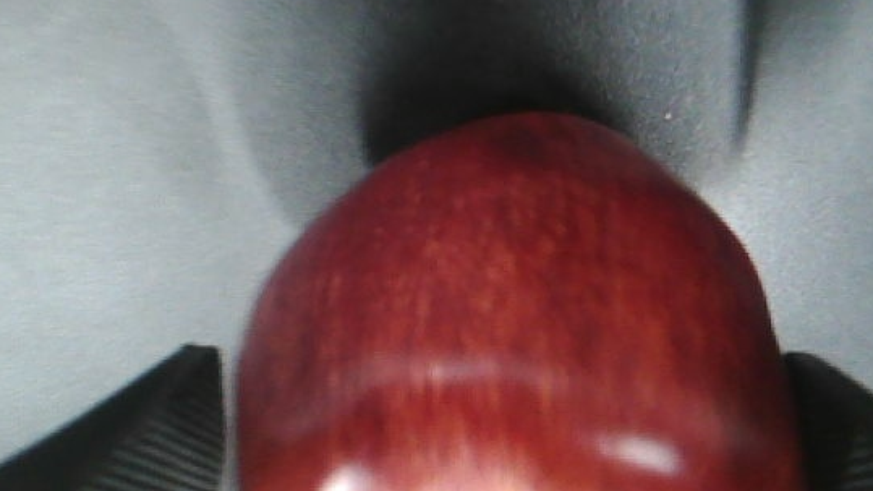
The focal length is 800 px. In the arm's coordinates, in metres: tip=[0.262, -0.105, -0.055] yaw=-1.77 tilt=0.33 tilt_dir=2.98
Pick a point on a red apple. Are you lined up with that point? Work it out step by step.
Red apple: pixel (515, 402)
Spot straight below the gripper: (498, 208)
Gap right in the image ≈ 0.000 m
Gap up in the image ≈ 0.033 m, ignoring height (the point only appears below the landing spot because of the viewpoint)
Image right, in the arm's axes = (cos(yaw), sin(yaw)) = (cos(-1.77), sin(-1.77)) = (-0.198, -0.980)
Image up, in the arm's axes = (-sin(yaw), cos(yaw)) = (0.980, -0.198)
Move = gap right * image right + gap up * image up = 0.000 * (-0.198, -0.980) + 0.033 * (0.980, -0.198) = (0.032, -0.007) m
New position = tip + move = (0.262, -0.105) + (0.032, -0.007) = (0.294, -0.112) m
Length of the move = sqrt(0.032^2 + (-0.007)^2) = 0.033 m
Lined up (within 0.02 m)? 0.033 >= 0.02, so no
